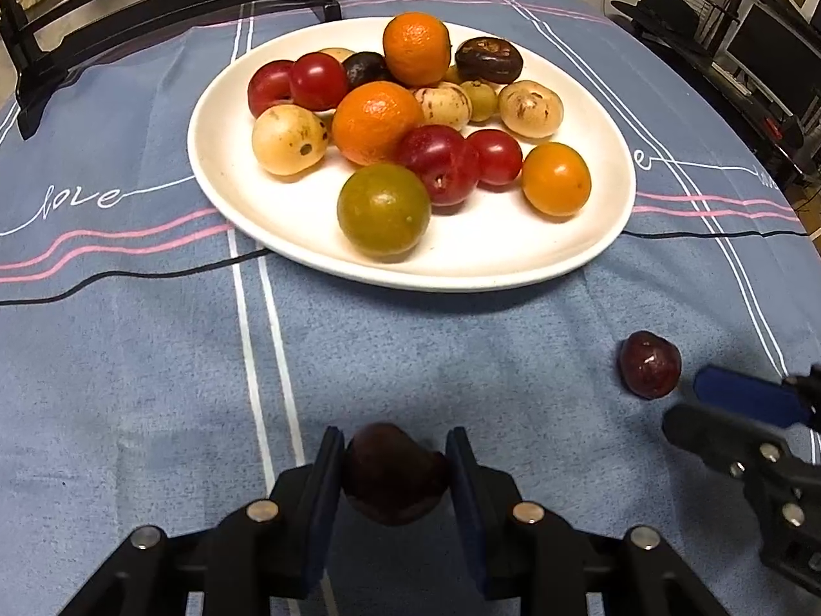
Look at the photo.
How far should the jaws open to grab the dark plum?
Approximately 3.1 cm
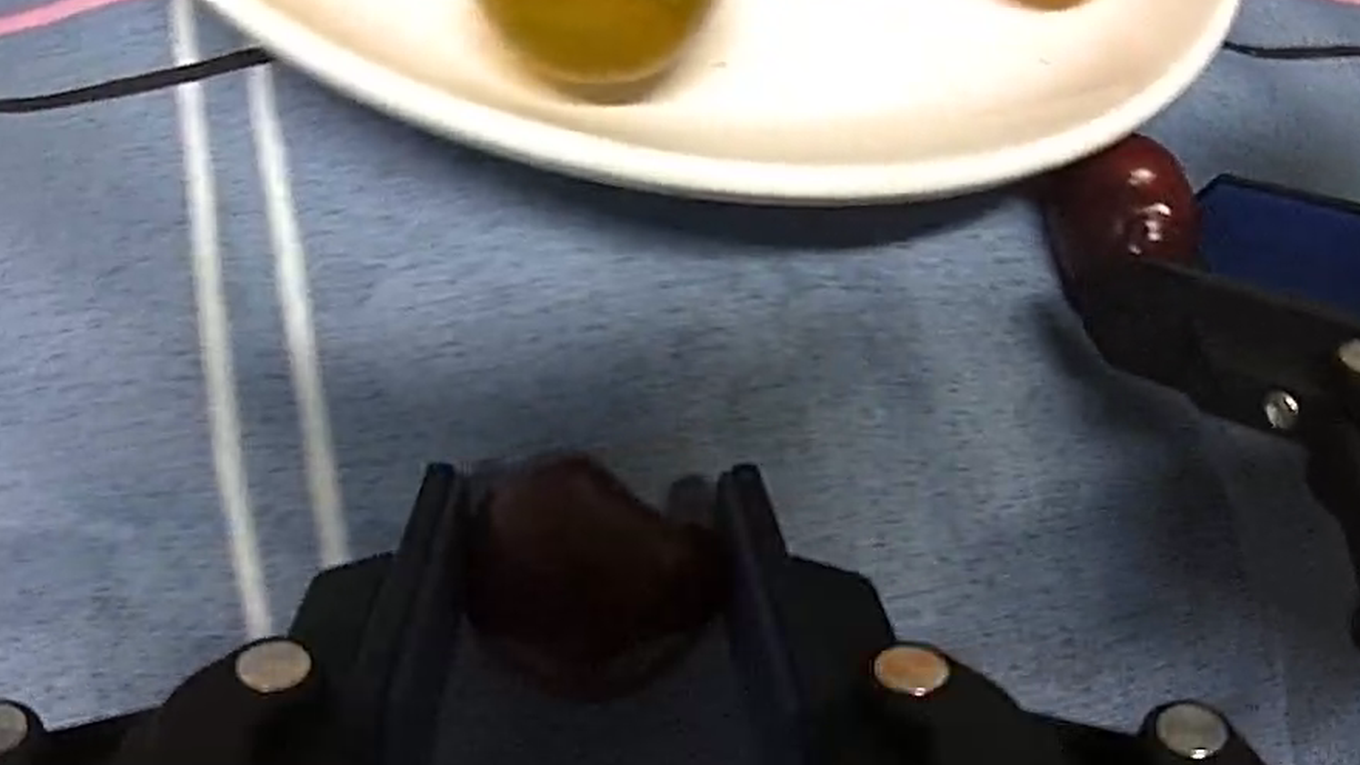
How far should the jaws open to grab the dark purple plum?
Approximately 3.2 cm
